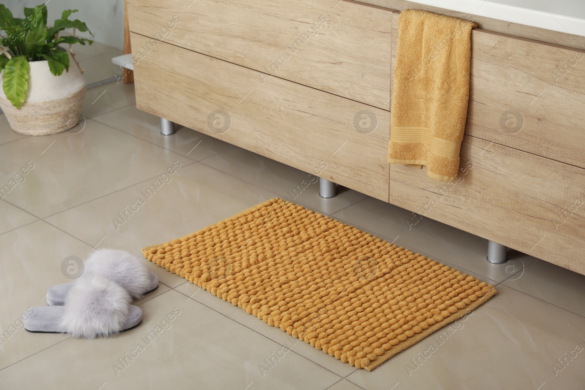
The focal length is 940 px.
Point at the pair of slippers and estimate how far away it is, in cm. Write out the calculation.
Pixel: (96, 298)
Edges: (29, 330), (148, 271)
Apparent size = sqrt((148 - 29)^2 + (330 - 271)^2) = 133 px
Actual size: about 27.1 cm
Distance from the camera = focal length * actual size / apparent size = 940 * 27.1 / 133 = 191.5 cm
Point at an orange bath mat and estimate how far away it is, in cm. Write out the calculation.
Pixel: (323, 280)
Edges: (145, 248), (472, 309)
Apparent size = sqrt((472 - 145)^2 + (309 - 248)^2) = 333 px
Actual size: about 72.6 cm
Distance from the camera = focal length * actual size / apparent size = 940 * 72.6 / 333 = 204.9 cm
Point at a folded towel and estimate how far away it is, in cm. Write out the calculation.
Pixel: (430, 92)
Edges: (427, 174), (433, 14)
Apparent size = sqrt((433 - 427)^2 + (174 - 14)^2) = 160 px
Actual size: about 33.2 cm
Distance from the camera = focal length * actual size / apparent size = 940 * 33.2 / 160 = 195.1 cm
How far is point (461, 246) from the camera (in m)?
2.18
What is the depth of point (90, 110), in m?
2.97
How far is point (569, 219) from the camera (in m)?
1.88
